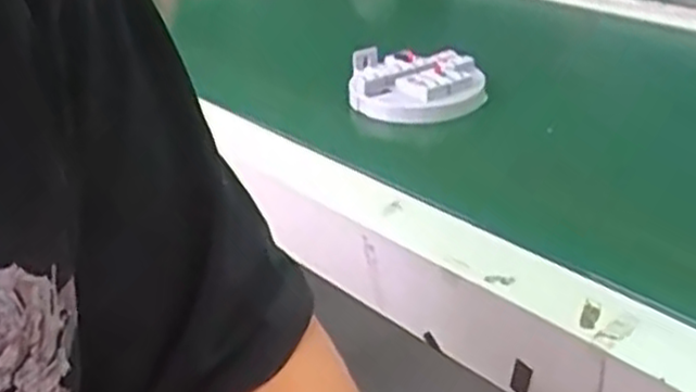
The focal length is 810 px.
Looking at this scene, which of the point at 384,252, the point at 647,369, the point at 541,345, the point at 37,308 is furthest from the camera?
the point at 384,252

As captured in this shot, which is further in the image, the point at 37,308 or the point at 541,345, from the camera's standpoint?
the point at 541,345

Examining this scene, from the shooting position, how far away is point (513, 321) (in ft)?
1.269

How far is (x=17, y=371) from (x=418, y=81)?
438 millimetres

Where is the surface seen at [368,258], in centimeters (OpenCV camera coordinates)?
(1.2, 3.6, 46.1)

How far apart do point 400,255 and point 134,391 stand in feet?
0.659

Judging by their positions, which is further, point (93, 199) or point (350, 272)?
point (350, 272)

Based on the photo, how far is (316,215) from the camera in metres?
0.490

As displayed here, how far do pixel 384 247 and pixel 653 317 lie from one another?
14.8 cm

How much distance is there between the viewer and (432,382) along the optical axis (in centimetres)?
45.4

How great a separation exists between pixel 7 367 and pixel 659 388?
9.80 inches

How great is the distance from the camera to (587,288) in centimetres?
38.3

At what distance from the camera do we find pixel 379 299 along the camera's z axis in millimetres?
472

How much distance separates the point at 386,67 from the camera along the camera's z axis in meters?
0.628

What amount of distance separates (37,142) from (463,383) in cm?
27.9

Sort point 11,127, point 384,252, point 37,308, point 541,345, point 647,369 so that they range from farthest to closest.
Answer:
point 384,252 > point 541,345 > point 647,369 > point 11,127 > point 37,308

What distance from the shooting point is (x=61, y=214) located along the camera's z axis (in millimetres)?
231

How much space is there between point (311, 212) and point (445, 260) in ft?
0.366

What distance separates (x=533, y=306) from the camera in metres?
0.378

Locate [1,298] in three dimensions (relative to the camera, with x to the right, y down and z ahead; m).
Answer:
(-0.083, 0.024, 0.196)

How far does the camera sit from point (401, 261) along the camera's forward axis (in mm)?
440

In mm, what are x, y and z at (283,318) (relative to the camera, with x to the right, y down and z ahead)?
(-23, 44, 292)

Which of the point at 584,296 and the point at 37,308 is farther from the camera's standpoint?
the point at 584,296
